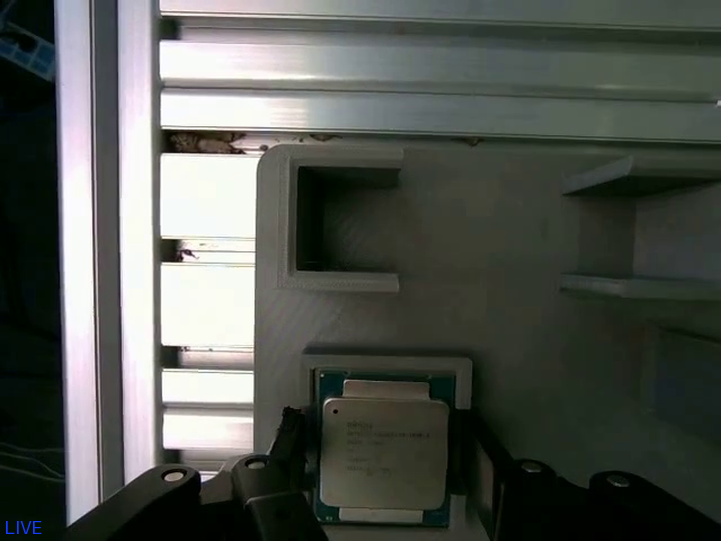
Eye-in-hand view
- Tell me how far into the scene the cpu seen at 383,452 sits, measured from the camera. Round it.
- 0.15 m.
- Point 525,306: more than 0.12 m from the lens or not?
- Yep.
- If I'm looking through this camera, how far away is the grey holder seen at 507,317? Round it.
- 0.16 m.
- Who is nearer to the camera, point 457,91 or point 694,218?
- Point 694,218.
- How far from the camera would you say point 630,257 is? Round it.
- 0.16 m.
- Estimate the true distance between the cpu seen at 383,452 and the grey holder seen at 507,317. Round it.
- 0.06 m.
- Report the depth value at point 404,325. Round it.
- 0.16 m.
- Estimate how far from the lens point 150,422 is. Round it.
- 0.17 m.
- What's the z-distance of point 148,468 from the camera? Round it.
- 0.17 m.
